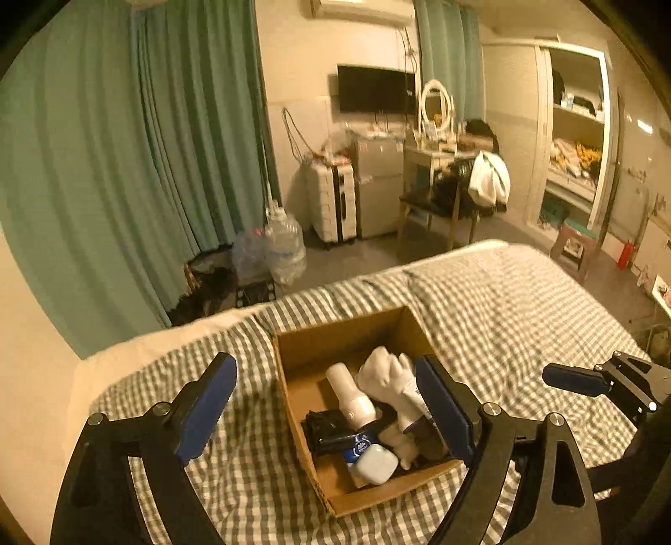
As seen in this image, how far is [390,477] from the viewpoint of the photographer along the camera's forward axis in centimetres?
26.2

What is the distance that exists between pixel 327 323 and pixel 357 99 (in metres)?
2.091

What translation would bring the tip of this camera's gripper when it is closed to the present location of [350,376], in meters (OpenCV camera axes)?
(0.035, 0.091, 0.216)

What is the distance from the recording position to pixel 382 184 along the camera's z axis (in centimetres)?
182.8

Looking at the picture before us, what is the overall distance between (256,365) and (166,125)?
2.005 m

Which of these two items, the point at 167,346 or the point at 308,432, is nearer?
the point at 308,432

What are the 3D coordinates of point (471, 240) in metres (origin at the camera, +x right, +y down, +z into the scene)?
(1.118, -0.362, 1.731)

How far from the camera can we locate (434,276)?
0.524m

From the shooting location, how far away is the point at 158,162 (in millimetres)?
1477

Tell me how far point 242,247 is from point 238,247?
25 millimetres

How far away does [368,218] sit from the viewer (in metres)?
1.956

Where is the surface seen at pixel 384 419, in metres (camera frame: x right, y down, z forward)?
(0.080, 0.178, 0.310)

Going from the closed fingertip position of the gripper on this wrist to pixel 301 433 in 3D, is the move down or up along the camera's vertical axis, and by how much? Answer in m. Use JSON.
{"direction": "down", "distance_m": 0.123}

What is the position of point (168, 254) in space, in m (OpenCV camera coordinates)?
(-1.078, -0.224, 1.536)

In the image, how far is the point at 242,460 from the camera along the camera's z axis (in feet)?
0.921

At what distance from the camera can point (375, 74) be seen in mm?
1552

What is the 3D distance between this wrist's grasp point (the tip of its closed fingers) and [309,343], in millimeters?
206

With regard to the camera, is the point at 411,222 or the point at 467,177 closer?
the point at 467,177

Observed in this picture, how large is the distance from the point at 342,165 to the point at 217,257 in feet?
4.039

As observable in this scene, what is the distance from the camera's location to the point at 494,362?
372mm

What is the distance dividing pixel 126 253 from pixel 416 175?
7.152ft

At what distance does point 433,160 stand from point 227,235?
1.811m

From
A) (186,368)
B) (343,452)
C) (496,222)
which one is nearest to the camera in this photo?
(343,452)

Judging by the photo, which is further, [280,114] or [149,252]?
[280,114]

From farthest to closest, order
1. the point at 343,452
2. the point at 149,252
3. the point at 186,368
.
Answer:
the point at 149,252, the point at 186,368, the point at 343,452

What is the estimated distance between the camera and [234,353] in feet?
1.410

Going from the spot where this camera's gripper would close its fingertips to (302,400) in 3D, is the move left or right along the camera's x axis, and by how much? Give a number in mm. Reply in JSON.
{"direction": "left", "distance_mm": 33}
